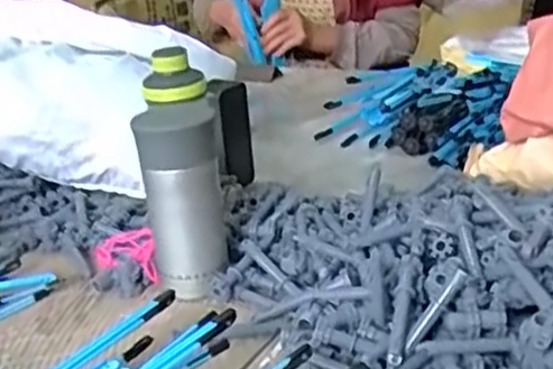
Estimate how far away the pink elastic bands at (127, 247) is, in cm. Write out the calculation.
Opposite edges: (92, 254), (154, 254)
Real span across the view ~ 6.3 cm
Span in the image = 154 - 92 = 62 px
Focal length ~ 760 px
Depth = focal length * real span / span in the image = 760 * 6.3 / 62 = 77.2 cm
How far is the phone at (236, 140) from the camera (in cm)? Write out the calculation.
Opposite edges: (232, 82), (243, 186)
Real span across the view ~ 12.5 cm
Span in the image = sqrt((243 - 232)**2 + (186 - 82)**2) = 105 px
Depth = focal length * real span / span in the image = 760 * 12.5 / 105 = 90.5 cm
